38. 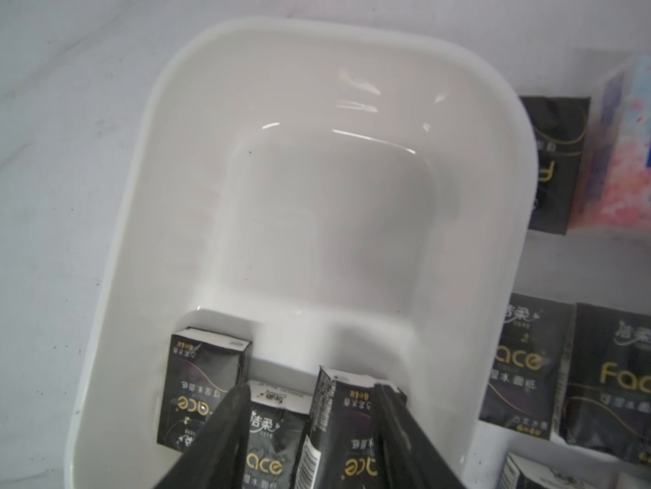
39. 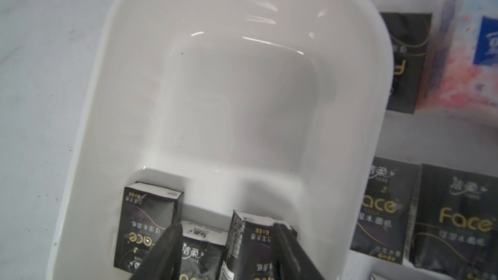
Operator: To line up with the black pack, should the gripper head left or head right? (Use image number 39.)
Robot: right
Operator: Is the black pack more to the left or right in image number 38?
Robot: right
